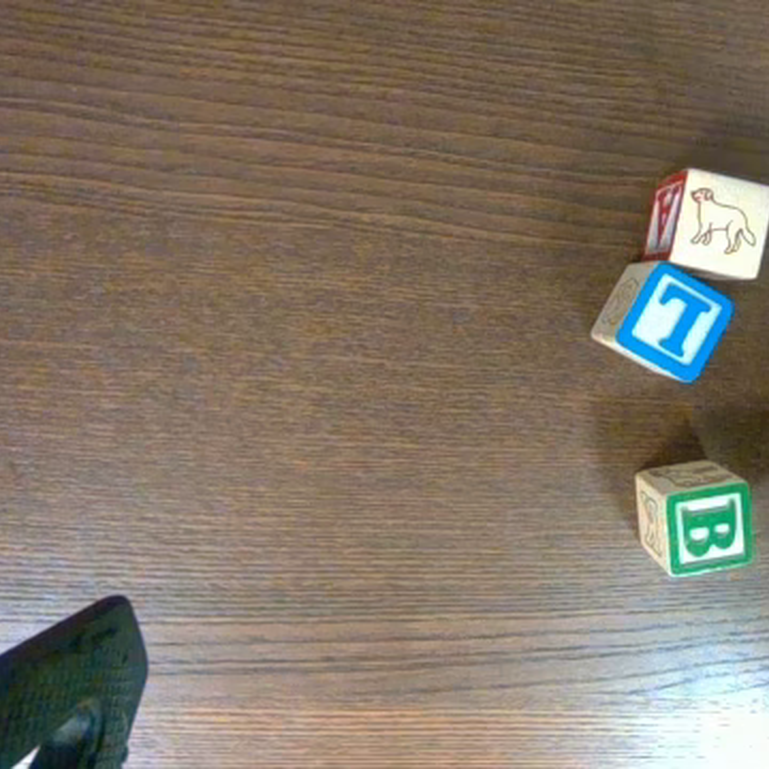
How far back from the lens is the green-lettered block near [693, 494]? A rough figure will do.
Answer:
About 23 centimetres
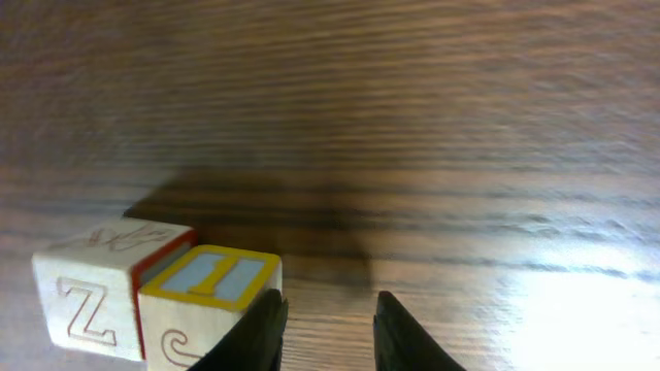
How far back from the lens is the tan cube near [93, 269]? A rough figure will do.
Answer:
About 9 centimetres
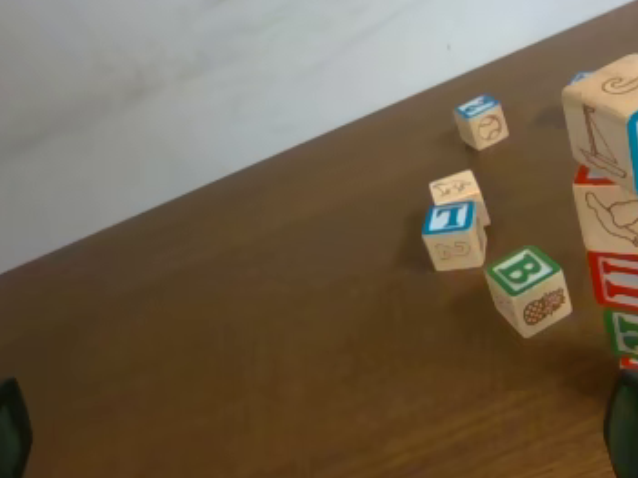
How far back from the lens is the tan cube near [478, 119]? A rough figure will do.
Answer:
About 47 centimetres
